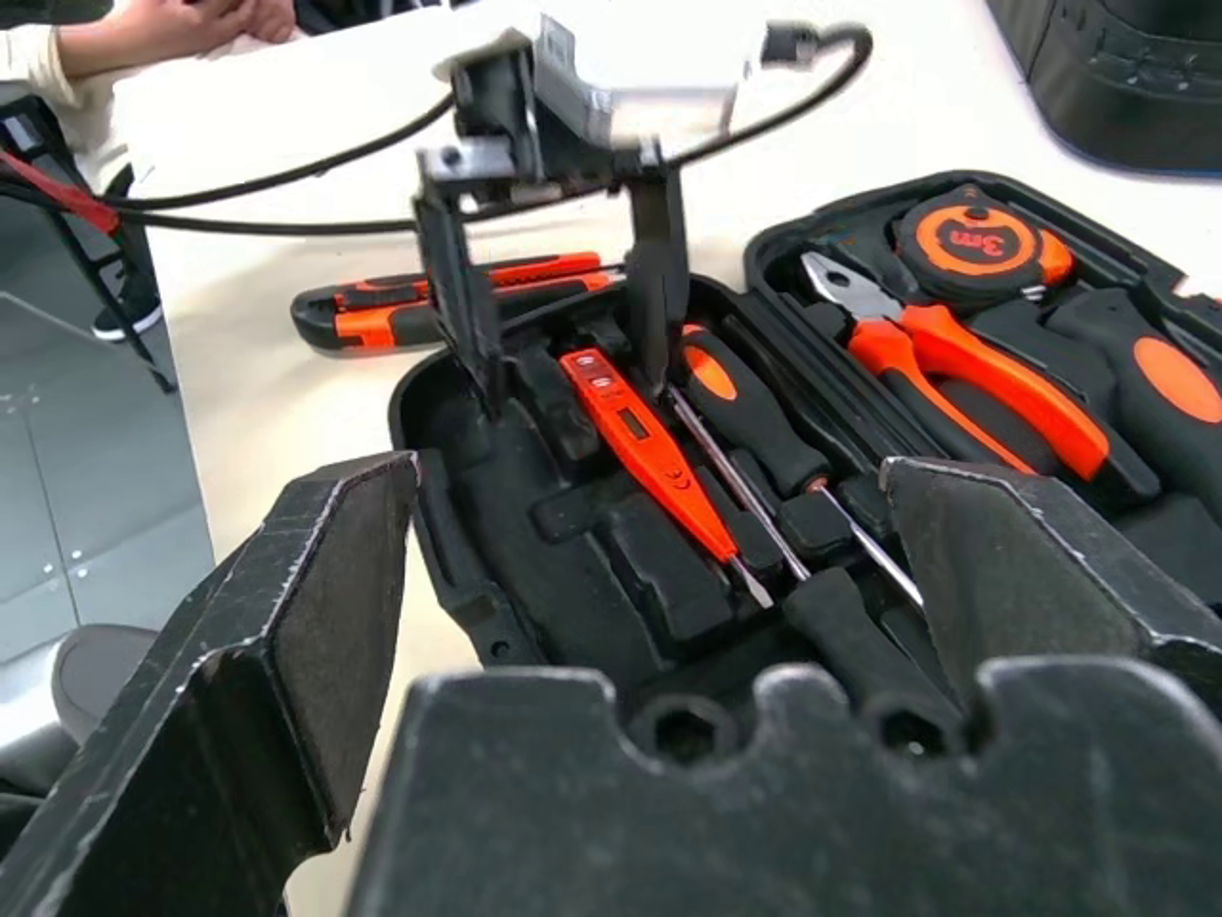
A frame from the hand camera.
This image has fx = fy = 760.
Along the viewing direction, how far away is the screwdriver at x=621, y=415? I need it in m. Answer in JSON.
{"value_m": 0.261}
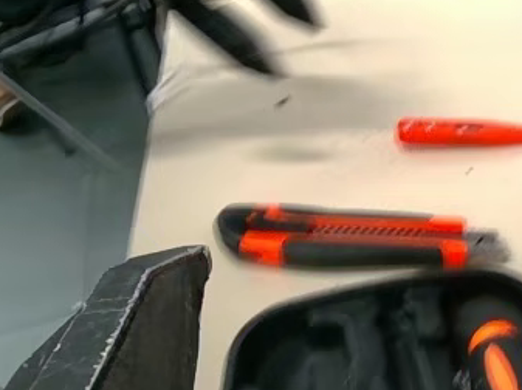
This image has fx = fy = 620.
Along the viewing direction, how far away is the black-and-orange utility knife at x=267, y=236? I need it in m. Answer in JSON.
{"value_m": 0.334}
